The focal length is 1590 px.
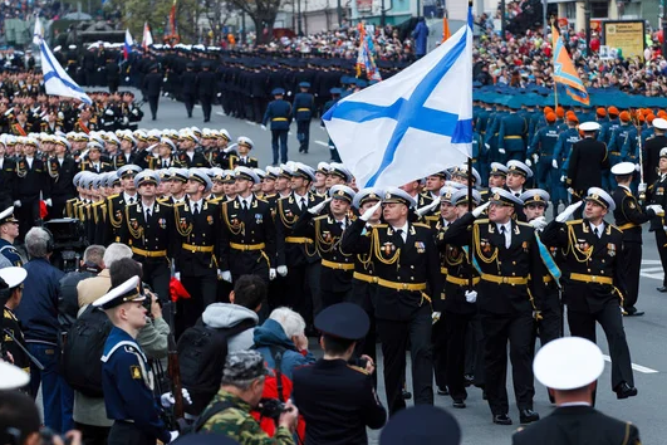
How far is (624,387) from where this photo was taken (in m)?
12.6

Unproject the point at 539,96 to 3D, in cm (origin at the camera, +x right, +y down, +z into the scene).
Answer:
(383, -235, 2960)

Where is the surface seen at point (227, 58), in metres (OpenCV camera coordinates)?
(-3.21, -4.99, 48.39)

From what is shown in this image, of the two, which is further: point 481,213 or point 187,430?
point 481,213

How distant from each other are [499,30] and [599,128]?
40624 mm

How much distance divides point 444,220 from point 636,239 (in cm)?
400

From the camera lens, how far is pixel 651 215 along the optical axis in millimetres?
17905

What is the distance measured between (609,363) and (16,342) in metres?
6.17

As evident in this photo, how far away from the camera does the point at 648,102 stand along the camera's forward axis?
1073 inches

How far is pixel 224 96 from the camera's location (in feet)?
151

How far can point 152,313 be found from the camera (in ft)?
31.6

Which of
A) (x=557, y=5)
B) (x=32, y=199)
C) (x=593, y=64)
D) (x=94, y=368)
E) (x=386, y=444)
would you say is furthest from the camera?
(x=557, y=5)

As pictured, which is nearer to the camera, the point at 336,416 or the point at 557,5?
the point at 336,416

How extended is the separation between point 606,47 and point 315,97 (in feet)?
28.3

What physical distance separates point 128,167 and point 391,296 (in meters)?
6.51

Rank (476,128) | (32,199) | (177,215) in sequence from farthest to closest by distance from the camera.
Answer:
(476,128) → (32,199) → (177,215)

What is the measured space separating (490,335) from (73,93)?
1923 centimetres

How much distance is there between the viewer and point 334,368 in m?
7.68

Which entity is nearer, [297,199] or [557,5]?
[297,199]

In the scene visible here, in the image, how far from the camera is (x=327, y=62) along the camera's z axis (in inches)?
1788

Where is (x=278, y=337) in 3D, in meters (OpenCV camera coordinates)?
(-0.30, 0.62, 8.51)

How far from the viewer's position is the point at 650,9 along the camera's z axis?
207 feet

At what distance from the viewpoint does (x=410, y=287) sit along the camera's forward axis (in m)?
12.2
